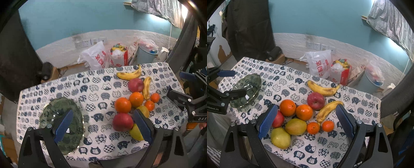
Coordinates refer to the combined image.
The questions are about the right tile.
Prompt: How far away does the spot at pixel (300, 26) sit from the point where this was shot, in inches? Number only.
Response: 27.5

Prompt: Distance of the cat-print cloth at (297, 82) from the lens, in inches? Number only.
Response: 15.9

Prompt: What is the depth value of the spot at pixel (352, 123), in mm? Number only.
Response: 70

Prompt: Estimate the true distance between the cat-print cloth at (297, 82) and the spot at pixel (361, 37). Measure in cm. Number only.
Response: 69.2

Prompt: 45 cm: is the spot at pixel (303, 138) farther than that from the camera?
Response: nope

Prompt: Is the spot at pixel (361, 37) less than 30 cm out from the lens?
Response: nope

